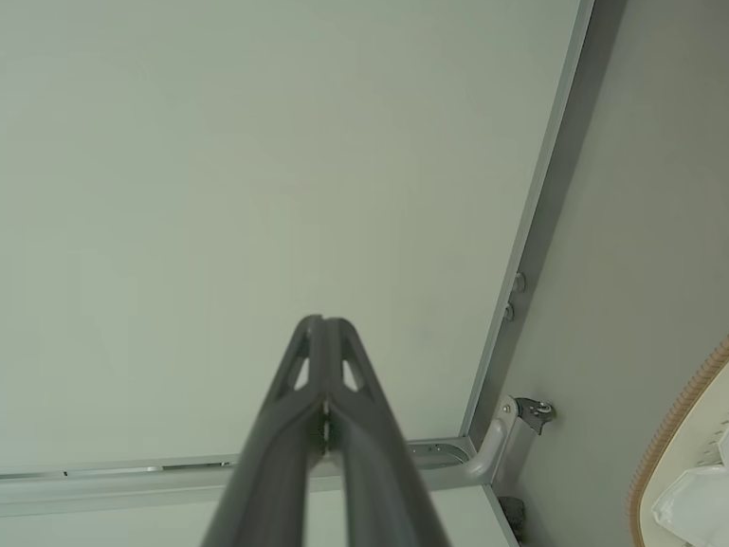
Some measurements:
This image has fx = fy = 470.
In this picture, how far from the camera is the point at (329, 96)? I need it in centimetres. I'd say 63.4cm.
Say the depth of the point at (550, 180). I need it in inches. 33.4in, roughly.
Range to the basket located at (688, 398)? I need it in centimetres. It's roughly 41.4cm from the lens.
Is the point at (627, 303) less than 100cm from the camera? Yes
